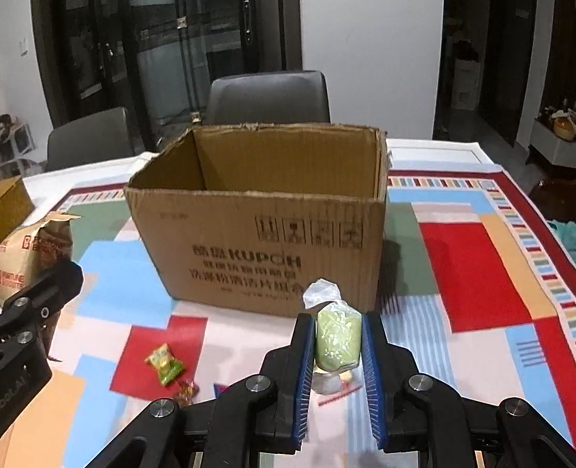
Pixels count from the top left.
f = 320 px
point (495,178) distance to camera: 50.3 centimetres
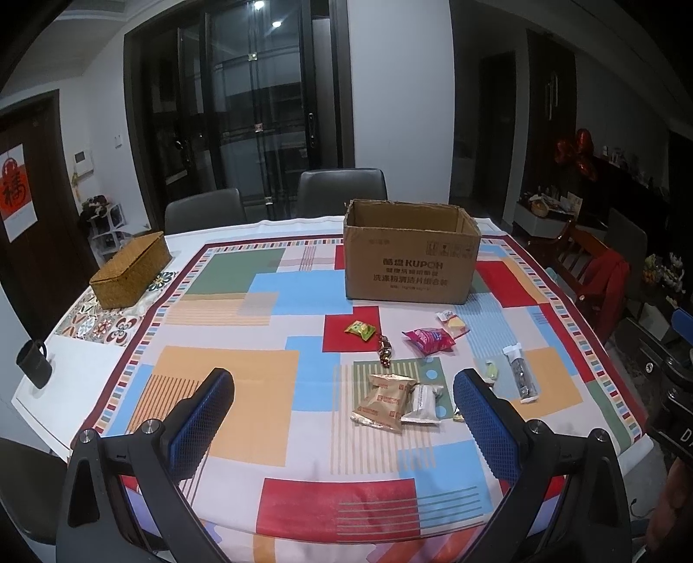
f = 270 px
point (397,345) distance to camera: 41.0 centimetres
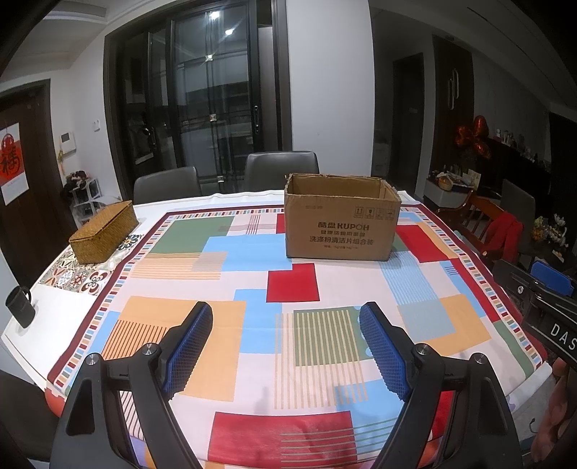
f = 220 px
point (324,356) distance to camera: 29.0 centimetres
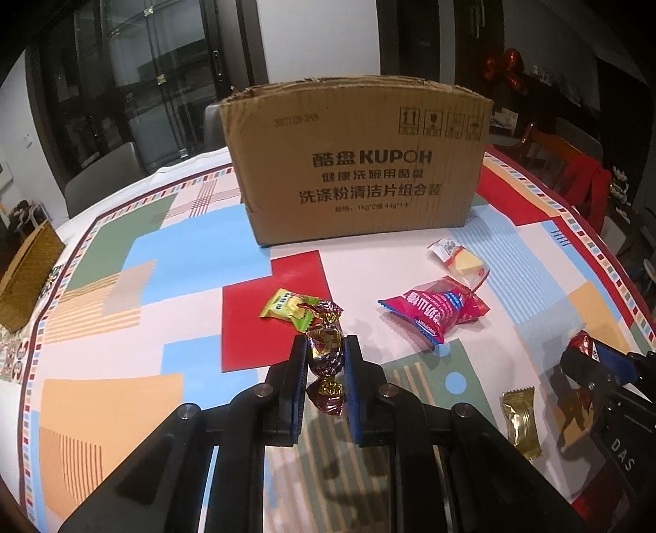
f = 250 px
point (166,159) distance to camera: 120.5 centimetres
